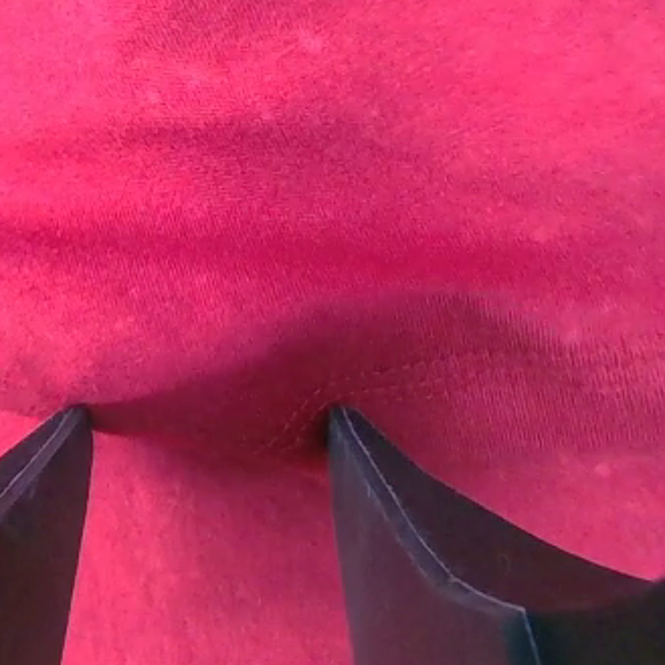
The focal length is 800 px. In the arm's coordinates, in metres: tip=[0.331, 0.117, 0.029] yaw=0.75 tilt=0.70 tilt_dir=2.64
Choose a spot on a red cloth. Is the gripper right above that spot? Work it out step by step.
Red cloth: at (471, 138)
Going straight down, the gripper lands at: (205, 428)
Gap right in the picture ~ 0.046 m
Gap up in the picture ~ 0.053 m
Picture right, in the arm's axes = (cos(yaw), sin(yaw)) = (cos(0.75), sin(0.75)) = (0.732, 0.682)
Picture up, in the arm's axes = (-sin(yaw), cos(yaw)) = (-0.682, 0.732)
Move = gap right * picture right + gap up * picture up = 0.046 * (0.732, 0.682) + 0.053 * (-0.682, 0.732) = (-0.002, 0.070) m
Target = tip + move = (0.331, 0.117) + (-0.002, 0.070) = (0.329, 0.187) m
Distance to move = sqrt((-0.002)**2 + 0.070**2) = 0.070 m
Lined up (within 0.02 m)? 0.070 >= 0.02, so no
